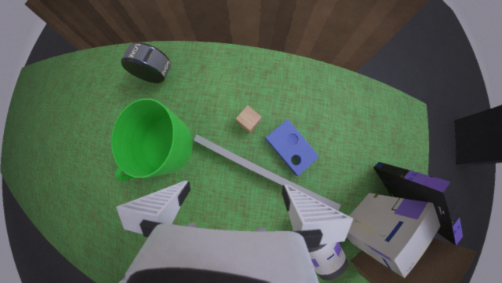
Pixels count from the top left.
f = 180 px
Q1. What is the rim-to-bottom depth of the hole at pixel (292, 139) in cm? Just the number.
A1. 0.4

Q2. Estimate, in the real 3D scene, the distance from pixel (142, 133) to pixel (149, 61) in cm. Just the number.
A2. 11.3

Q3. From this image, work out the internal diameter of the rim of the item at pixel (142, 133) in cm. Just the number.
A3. 9.4

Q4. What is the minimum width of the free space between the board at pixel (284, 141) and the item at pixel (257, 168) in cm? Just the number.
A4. 1.2

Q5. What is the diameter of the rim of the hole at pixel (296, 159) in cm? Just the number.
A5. 1.6

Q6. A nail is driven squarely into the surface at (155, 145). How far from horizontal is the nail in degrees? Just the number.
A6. 90

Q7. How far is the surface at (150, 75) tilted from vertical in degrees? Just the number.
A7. 0

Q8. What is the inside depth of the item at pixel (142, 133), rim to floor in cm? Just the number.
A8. 7.9

